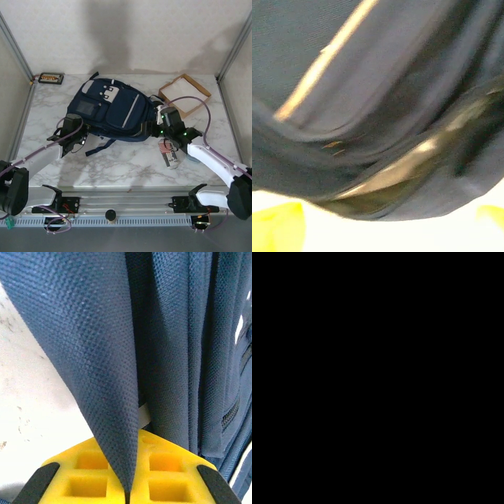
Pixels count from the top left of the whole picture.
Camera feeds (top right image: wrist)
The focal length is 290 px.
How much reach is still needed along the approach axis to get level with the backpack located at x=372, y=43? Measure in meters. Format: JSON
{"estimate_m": 0.123}
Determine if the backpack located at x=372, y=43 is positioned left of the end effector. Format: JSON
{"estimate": true}
